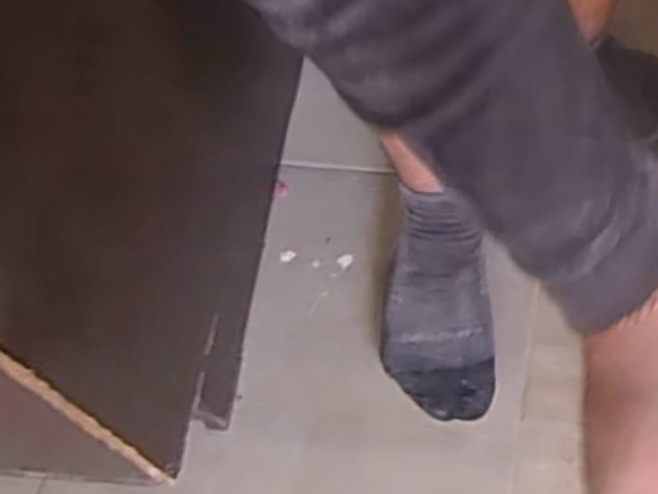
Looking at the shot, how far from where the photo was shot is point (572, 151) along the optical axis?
13.00 inches

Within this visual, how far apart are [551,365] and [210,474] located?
1.003 feet

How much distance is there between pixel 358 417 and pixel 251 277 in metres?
0.164

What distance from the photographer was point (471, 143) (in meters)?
0.333

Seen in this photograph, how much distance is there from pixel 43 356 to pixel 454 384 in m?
0.352

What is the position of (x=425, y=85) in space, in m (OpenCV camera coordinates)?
(0.035, -0.057, 0.328)

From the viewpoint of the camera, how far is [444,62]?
321mm

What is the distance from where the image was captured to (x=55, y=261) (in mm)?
567

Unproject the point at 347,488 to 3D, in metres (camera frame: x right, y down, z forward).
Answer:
(0.017, 0.199, 0.778)

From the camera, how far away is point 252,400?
2.727ft

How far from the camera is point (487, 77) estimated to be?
32.4 centimetres

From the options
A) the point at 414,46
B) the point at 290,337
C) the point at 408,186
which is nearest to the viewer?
the point at 414,46

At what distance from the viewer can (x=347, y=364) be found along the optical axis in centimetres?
83.9

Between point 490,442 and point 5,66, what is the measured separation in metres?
0.479

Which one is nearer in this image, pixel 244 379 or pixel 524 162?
pixel 524 162

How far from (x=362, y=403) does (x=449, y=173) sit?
0.500m

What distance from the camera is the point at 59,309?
56.4 centimetres

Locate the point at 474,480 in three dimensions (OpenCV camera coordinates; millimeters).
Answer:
(121, 193, 765)

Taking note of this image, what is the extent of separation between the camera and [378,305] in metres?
0.864

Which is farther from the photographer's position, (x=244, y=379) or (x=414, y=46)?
(x=244, y=379)

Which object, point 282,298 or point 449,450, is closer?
point 449,450

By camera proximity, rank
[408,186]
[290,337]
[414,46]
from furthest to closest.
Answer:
[290,337] → [408,186] → [414,46]

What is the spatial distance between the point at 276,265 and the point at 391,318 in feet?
0.441
